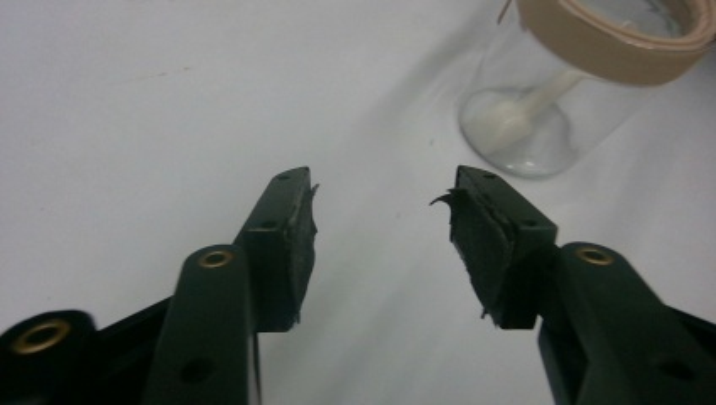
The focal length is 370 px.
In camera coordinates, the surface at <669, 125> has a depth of 25.3 centimetres.
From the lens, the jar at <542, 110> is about 19.4 centimetres away.
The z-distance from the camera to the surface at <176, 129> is 20.3 centimetres.
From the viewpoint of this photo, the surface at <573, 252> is 7.3 centimetres away.
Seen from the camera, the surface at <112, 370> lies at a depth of 6.1 centimetres.
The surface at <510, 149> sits 21.9 centimetres from the camera.
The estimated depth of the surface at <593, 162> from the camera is 22.8 centimetres.
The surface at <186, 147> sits 19.8 centimetres from the camera.
